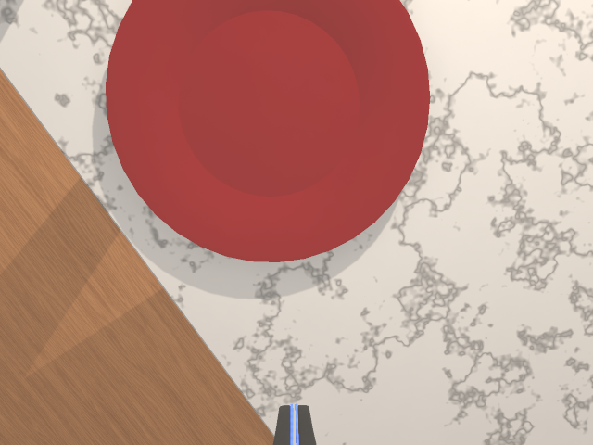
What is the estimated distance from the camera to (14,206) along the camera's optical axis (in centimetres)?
112.8

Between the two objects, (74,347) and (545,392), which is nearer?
(545,392)

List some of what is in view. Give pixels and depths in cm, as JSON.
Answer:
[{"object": "plate", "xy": [268, 118], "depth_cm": 37.7}]

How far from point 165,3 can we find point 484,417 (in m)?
0.456

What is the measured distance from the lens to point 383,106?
371 mm

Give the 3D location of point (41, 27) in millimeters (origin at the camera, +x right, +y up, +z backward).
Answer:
(-203, 155, -365)

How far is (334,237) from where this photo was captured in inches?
15.13

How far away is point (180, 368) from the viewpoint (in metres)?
1.214

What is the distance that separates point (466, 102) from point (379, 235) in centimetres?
13.2

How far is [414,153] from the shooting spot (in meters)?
0.372

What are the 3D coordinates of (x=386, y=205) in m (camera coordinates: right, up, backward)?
(0.075, 0.014, -0.379)

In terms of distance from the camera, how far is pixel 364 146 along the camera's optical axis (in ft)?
1.243

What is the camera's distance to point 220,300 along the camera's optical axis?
409 mm

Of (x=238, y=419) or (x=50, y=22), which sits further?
(x=238, y=419)

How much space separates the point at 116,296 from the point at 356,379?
0.911 meters

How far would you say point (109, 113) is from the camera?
0.362 meters

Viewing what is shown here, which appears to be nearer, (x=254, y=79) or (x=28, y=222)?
(x=254, y=79)

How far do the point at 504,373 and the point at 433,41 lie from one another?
0.303 meters
